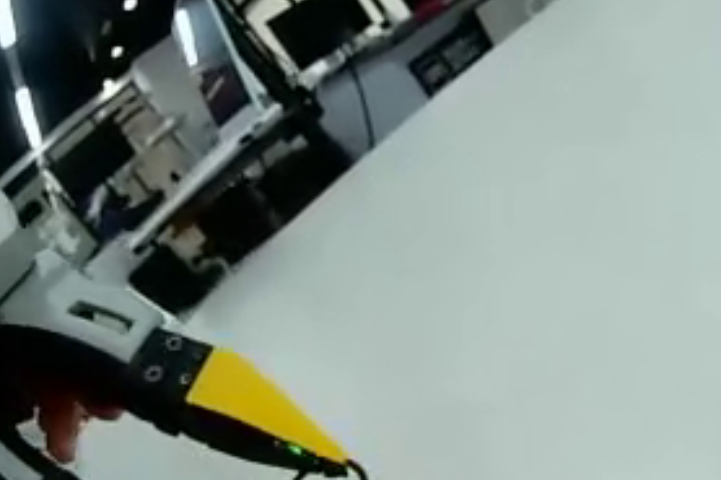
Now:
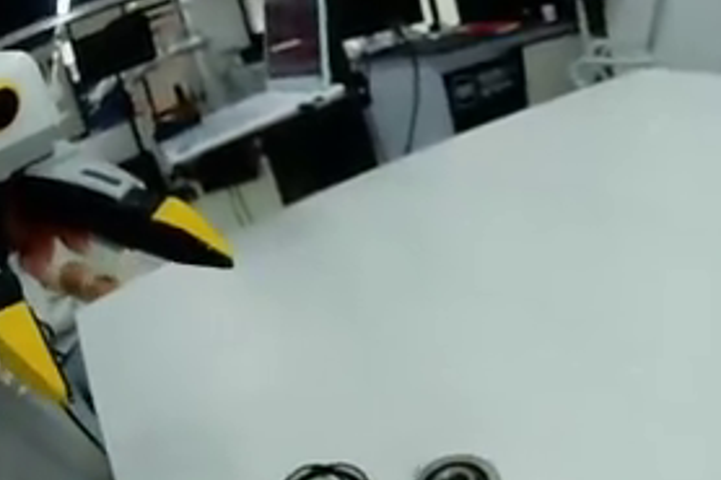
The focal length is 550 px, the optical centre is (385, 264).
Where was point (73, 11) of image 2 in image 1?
[47, 140]
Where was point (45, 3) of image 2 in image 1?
[16, 142]
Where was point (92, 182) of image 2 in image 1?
moved
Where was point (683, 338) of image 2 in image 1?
out of view
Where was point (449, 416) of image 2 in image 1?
[455, 437]
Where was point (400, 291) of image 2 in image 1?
[380, 296]
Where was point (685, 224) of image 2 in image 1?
[686, 94]
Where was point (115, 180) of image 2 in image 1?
moved
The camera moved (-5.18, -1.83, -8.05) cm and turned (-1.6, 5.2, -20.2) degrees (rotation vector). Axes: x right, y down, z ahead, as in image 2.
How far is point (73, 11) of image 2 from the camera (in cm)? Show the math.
Match in image 1: (47, 140)
Lens distortion: too large to triangulate
Estimated depth: about 354.4 cm
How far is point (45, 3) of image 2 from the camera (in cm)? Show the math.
Match in image 1: (16, 142)
Lens distortion: too large to triangulate
Estimated depth: about 334.1 cm
